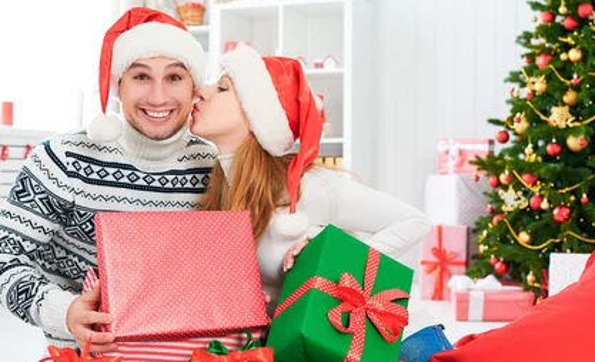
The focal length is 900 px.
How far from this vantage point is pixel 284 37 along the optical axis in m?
5.06

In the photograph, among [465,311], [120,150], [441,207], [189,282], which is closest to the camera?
[189,282]

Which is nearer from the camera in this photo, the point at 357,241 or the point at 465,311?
the point at 357,241

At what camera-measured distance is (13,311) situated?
1662 millimetres

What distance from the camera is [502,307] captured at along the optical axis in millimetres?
3761

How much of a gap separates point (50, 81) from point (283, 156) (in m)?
3.39

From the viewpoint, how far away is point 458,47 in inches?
202

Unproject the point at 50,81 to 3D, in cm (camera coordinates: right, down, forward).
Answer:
(-134, -54, 492)

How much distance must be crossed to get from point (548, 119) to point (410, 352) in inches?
91.7

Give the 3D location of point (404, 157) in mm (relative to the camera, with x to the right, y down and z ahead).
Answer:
(623, -137, 5223)

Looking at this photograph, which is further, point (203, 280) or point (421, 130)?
point (421, 130)

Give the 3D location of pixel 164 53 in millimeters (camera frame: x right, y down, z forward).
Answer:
(-269, -259, 1829)

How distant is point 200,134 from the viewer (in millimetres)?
1780

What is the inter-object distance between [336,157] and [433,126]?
0.64m

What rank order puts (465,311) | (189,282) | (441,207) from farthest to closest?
(441,207) → (465,311) → (189,282)

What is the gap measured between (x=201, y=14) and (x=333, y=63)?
89 centimetres

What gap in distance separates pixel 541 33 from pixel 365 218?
8.00ft

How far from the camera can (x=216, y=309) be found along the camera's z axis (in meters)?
1.48

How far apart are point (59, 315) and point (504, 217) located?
2731 mm

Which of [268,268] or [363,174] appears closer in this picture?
[268,268]

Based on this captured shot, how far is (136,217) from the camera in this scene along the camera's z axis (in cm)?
148

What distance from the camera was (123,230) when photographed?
1465 mm

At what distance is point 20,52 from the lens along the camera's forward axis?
480cm
